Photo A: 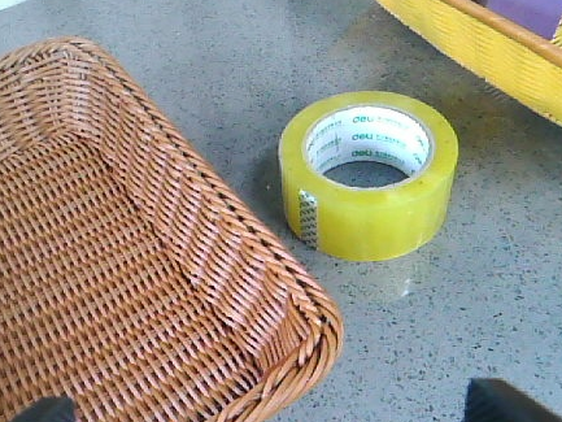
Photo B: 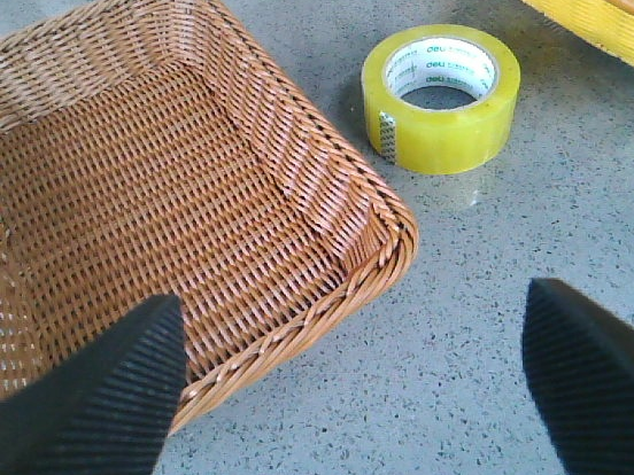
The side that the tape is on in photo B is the right.
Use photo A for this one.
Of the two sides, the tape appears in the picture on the right.
